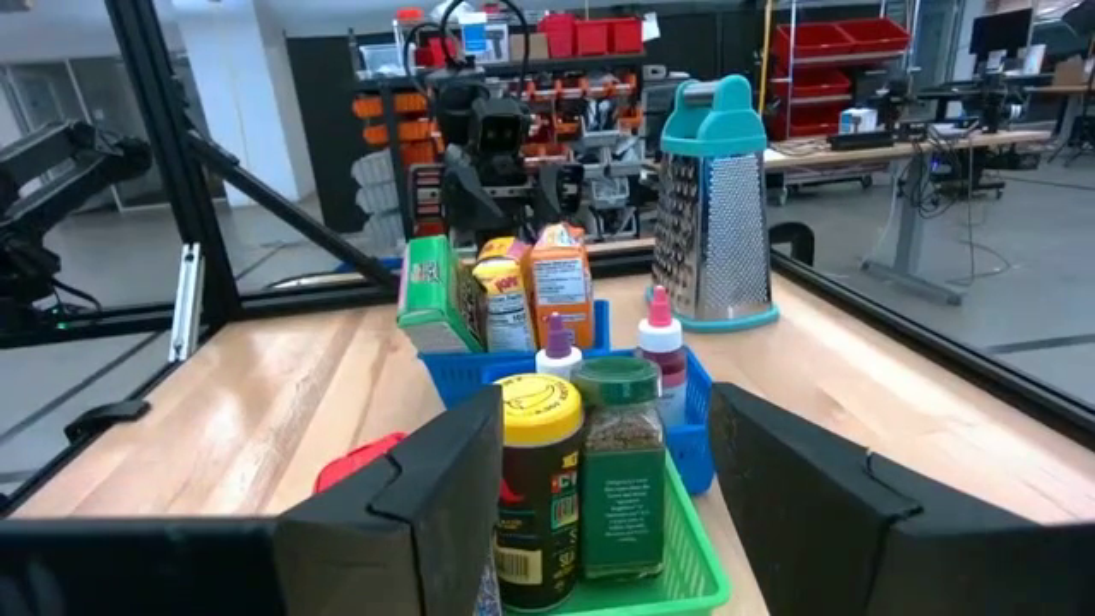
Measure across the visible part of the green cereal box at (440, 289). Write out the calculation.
Real span ≈ 8.7 cm
Edges: (440, 236), (440, 351)
Span in pixels = 351 - 236 = 115 px
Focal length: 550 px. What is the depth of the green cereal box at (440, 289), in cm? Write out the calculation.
Distance = focal length · real span / span in pixels = 550 · 8.7 / 115 = 41.6 cm
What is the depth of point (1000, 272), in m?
2.973
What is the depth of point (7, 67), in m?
4.228
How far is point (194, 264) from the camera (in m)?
0.662
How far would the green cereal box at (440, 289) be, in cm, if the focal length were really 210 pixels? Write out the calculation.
Distance = focal length · real span / span in pixels = 210 · 8.7 / 115 = 15.9 cm
